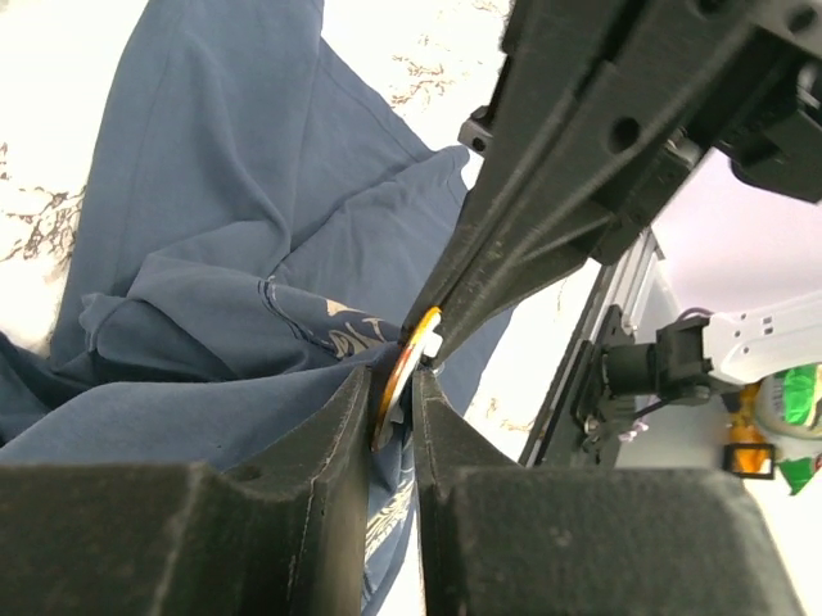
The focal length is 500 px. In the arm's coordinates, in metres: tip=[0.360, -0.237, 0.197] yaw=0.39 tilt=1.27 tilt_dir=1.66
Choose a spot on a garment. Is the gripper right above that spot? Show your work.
Garment: at (270, 218)
Where the gripper would land: (393, 377)
Error right in the image ≈ 0.035 m, ignoring height (the point only appears left of the landing spot because of the viewpoint)
Error up in the image ≈ 0.123 m
Image right, in the arm's axes = (cos(yaw), sin(yaw)) = (cos(0.39), sin(0.39)) = (0.925, 0.380)
Image up, in the arm's axes = (-sin(yaw), cos(yaw)) = (-0.380, 0.925)
Move = error right * image right + error up * image up = 0.035 * (0.925, 0.380) + 0.123 * (-0.380, 0.925) = (-0.014, 0.127) m
Target = tip + move = (0.360, -0.237) + (-0.014, 0.127) = (0.346, -0.110) m
Distance to move = sqrt((-0.014)^2 + 0.127^2) = 0.128 m
Lined up (within 0.02 m)? 0.128 >= 0.02, so no
